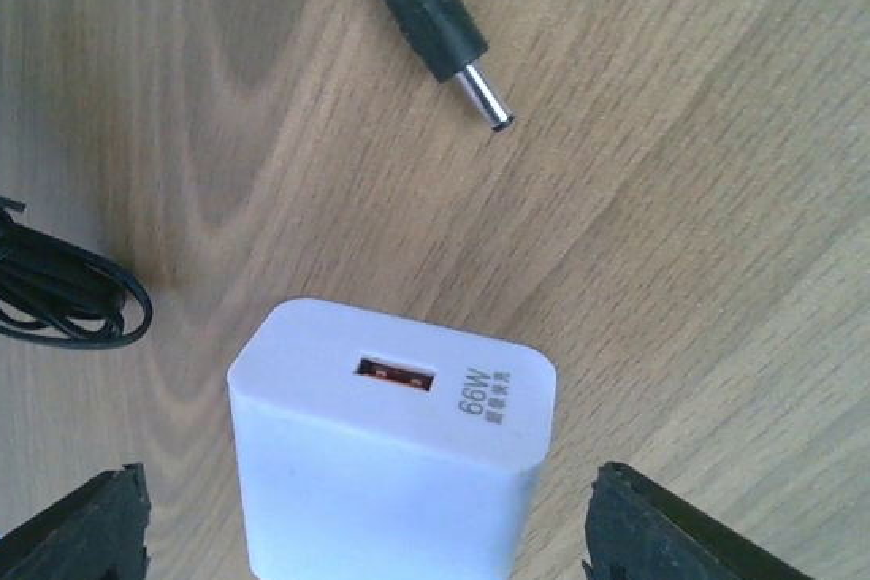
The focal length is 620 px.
Question: Starting a slow upward pan at the bottom of the picture, which would a viewer see before the other: the white charger or the plug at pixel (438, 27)?
a: the plug b: the white charger
Answer: b

Question: If rows were numbered upward starting from the bottom edge, which of the plug or the white charger would be in a lower-numbered row?
a: the plug b: the white charger
Answer: b

